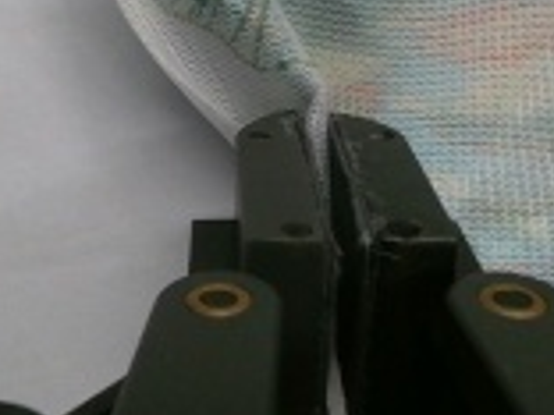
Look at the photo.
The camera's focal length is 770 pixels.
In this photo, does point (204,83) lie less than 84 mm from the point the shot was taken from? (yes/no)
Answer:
No
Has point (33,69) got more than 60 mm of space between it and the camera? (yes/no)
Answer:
Yes
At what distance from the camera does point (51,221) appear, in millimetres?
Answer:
121 mm
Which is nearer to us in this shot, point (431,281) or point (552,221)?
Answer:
Point (431,281)
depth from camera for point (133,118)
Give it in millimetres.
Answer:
130 mm
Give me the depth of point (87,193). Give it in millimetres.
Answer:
124 mm
